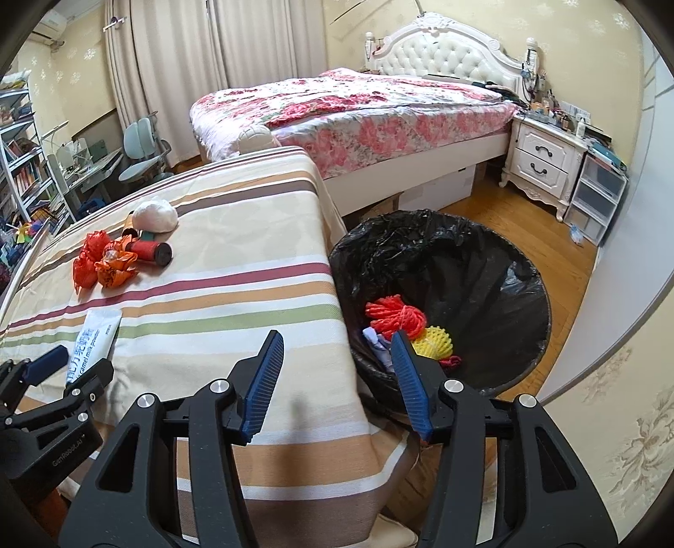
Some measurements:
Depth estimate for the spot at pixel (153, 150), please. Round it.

1.77m

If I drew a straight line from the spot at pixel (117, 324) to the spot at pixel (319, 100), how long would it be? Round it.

0.83m

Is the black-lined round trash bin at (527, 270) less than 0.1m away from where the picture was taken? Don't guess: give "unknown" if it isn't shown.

No

